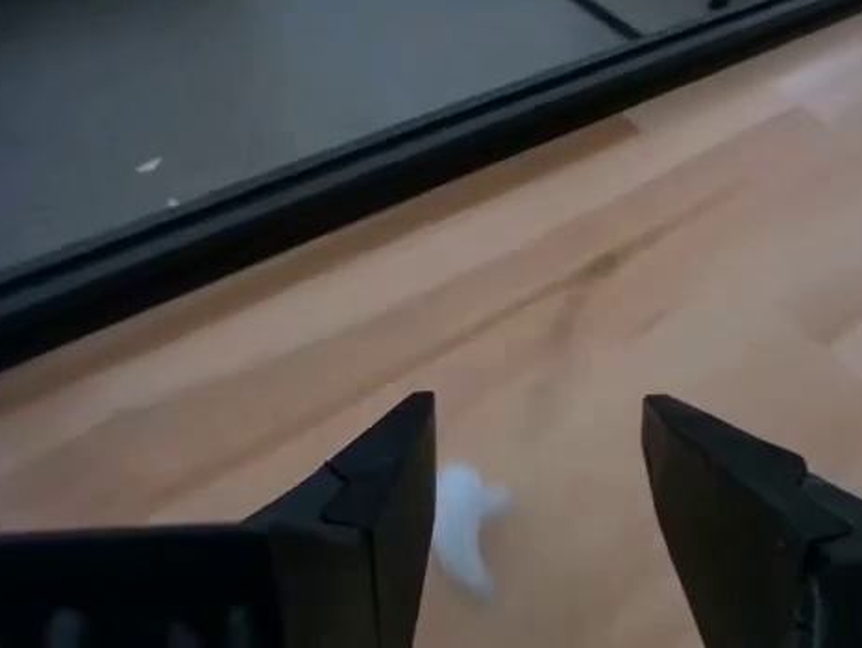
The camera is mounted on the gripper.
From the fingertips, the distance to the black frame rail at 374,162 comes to 151 mm.
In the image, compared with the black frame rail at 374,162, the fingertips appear lower.
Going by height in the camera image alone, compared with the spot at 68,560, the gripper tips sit higher.
